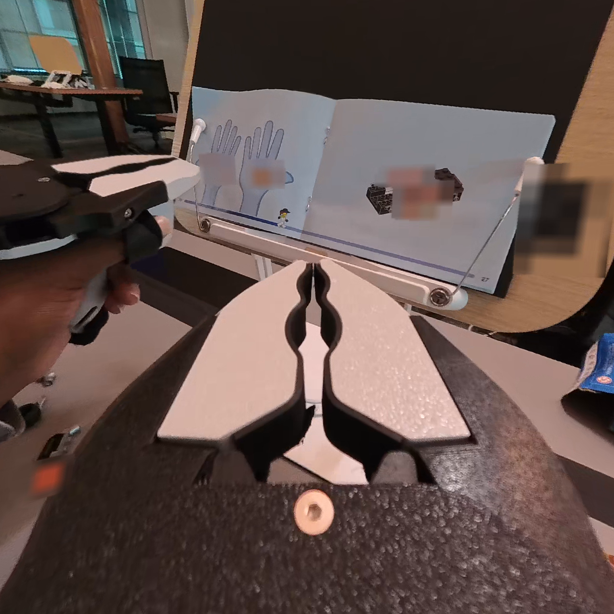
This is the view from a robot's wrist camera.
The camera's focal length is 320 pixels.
(1) Range to the white stand at (x=388, y=280)? Give it in centimeters. No need to be exact. Tell me briefly.
Solution: Maybe 20 centimetres.
(2) I'd like the distance from the camera to the spot at (x=398, y=385). Give it in centimeters. No need to be exact. Tell me briefly.
Solution: About 8 centimetres.
(3) For this image, determine the depth of the spot at (x=94, y=5). Give it in centimeters. No need to be exact. Tell me briefly.
Solution: That's 325 centimetres.
(4) I wonder if the spot at (x=0, y=298) is further away from the camera than the spot at (x=603, y=461). Yes or no?
Solution: No.
(5) How far is the spot at (x=115, y=341) away from the white stand at (x=388, y=280)? Give it in centimeters. No need to be exact. Tell me briefly.
Solution: ~35 centimetres
(6) In terms of distance to the camera, which is greater: the spot at (x=115, y=341) or the spot at (x=460, y=435)? Tell me briefly.
Solution: It would be the spot at (x=115, y=341).
